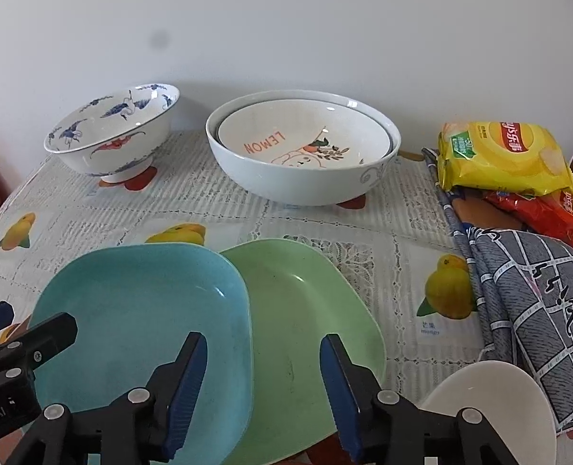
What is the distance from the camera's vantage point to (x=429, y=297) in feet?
0.728

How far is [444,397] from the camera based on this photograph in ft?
0.382

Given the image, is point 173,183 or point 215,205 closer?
point 215,205

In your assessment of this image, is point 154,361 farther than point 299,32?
No

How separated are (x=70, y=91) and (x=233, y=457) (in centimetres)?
55.4

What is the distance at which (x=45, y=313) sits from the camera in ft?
0.442

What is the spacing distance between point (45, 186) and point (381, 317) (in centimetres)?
46.6

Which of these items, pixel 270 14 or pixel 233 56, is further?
pixel 233 56

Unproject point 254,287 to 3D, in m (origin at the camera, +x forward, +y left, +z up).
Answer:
(0.217, 0.024, -0.041)

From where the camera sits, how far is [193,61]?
0.345 m

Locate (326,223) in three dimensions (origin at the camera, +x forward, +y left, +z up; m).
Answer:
(0.265, -0.036, 0.008)

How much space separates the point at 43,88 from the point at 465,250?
0.674 meters

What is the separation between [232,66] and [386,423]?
0.413 meters

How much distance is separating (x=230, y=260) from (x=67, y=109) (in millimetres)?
454

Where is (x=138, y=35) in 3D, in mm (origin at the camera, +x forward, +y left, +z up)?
(312, 201, 292)

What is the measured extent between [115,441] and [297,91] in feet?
1.260

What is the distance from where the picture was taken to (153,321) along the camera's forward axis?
16.1cm

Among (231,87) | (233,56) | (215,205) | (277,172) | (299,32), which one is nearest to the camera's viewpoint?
(277,172)

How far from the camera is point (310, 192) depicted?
0.241m

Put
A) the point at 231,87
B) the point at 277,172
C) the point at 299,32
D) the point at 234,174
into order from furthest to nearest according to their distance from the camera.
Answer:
the point at 231,87
the point at 299,32
the point at 234,174
the point at 277,172

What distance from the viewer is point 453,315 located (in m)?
0.212

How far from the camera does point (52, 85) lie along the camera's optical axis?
0.346 m

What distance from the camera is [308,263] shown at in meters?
0.215
